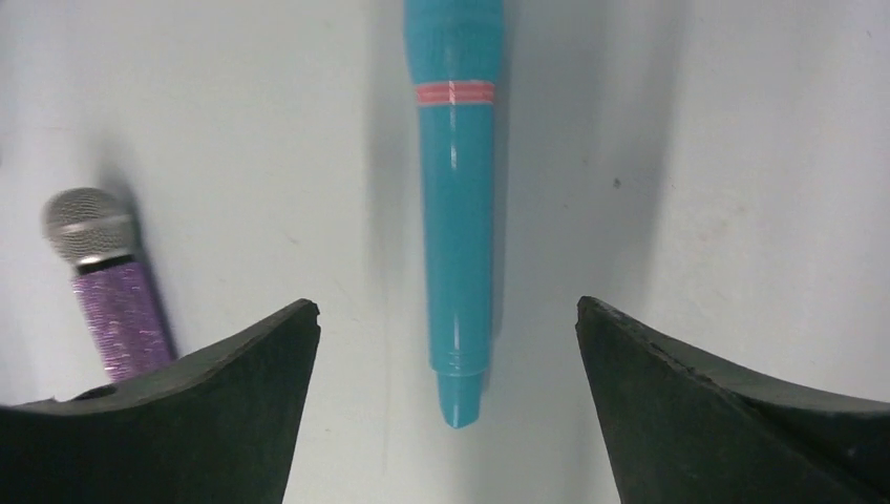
Of the purple glitter microphone at pixel [87, 221] and the turquoise microphone at pixel [452, 26], the fingertips are closer to the turquoise microphone.
